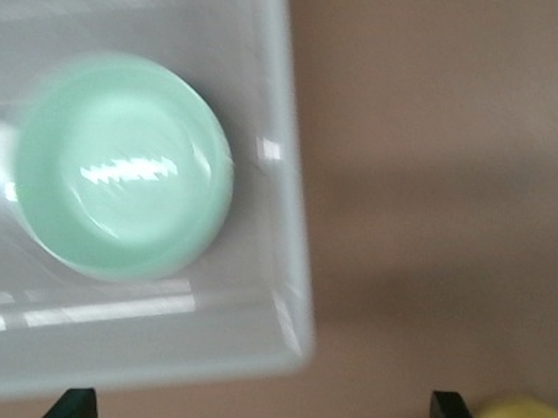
- Is the spot at (369, 185) out past 0.2 m from the camera?
= yep
- Measure how far the spot at (526, 200) and the spot at (29, 348) are from each other. Use m.
= 0.32
- If I'm looking through this camera, how far away is the spot at (75, 54)? Use m.
= 0.35
- How far is the spot at (369, 185) away from the spot at (434, 338)? Use m.
= 0.11
